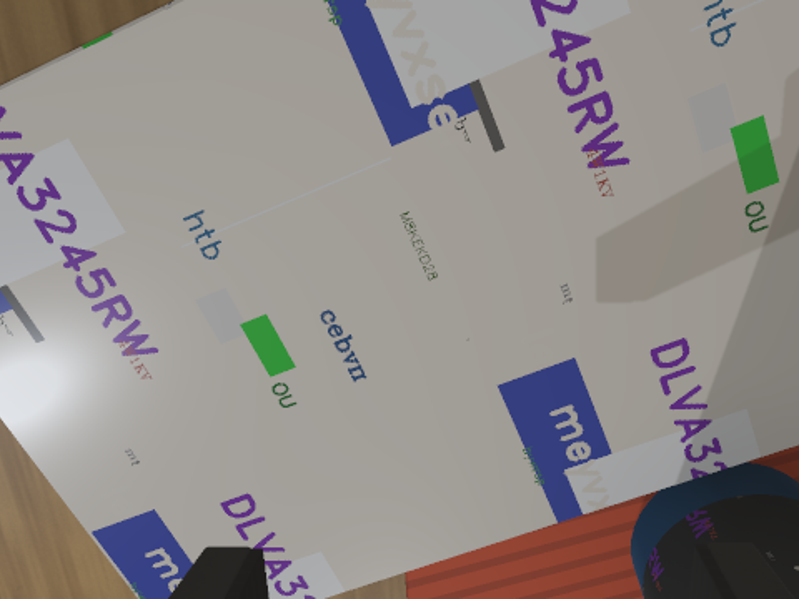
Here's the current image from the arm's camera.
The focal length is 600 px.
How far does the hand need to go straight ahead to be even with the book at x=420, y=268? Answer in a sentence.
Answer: In the pointing direction, the distance still to close between the jaws and the book at x=420, y=268 is 5.7 cm.
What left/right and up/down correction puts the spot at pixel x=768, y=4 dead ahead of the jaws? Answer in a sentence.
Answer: Lining the jaws up with the spot at pixel x=768, y=4 requires a translation of 6.0 cm right and 9.6 cm up.
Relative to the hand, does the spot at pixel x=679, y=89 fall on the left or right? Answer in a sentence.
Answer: Compared with the jaws, the spot at pixel x=679, y=89 is off to the right.
